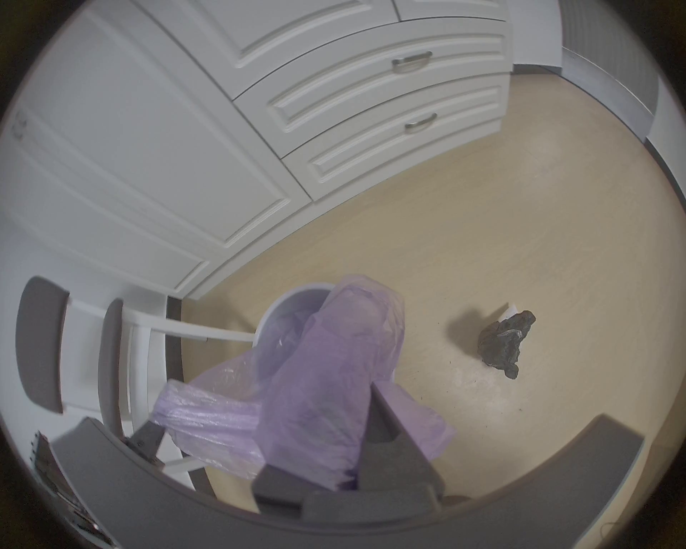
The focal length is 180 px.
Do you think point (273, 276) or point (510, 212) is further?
point (273, 276)

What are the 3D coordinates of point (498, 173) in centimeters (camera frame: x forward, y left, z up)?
(44.2, -50.5, 32.7)

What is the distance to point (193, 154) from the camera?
12.15 inches

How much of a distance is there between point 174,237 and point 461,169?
0.97 m

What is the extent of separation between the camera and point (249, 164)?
395 millimetres

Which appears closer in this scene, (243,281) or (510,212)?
(510,212)

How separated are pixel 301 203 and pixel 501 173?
669 mm

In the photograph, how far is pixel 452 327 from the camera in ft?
1.25

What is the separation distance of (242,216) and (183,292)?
539mm

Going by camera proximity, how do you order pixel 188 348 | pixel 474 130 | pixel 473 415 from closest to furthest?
pixel 473 415, pixel 474 130, pixel 188 348

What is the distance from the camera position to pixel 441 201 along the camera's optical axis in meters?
0.49

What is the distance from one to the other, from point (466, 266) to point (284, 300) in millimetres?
426

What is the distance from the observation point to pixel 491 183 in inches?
17.54

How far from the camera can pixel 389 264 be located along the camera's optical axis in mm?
495

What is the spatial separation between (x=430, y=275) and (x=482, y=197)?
300 millimetres

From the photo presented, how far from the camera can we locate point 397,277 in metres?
0.47

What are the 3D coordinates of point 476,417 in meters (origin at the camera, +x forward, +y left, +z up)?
(0.291, -0.297, -0.317)

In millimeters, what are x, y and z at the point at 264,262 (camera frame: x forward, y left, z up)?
(688, 305, 50)

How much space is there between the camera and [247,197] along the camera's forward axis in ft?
1.55

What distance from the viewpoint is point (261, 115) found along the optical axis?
0.996 feet

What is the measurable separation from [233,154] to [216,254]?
1.269ft

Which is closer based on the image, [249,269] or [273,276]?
[273,276]

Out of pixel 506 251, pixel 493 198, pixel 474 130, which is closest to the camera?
pixel 506 251
